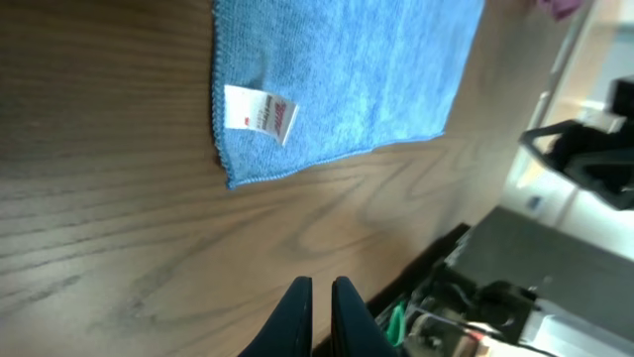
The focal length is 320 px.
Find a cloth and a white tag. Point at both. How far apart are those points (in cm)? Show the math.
Cloth: pixel (362, 59), depth ≈ 21.6 cm
White tag: pixel (259, 110), depth ≈ 16.1 cm
Gap in the image plane ≈ 7.5 cm
Depth gap = 21.6 - 16.1 = 5.5 cm
Total distance = sqrt(gap in the image plane^2 + depth gap^2) = sqrt(7.5^2 + 5.5^2) = 9.3 cm
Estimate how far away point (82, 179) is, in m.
0.121
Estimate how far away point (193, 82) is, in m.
0.139
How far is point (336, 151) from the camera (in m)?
0.234
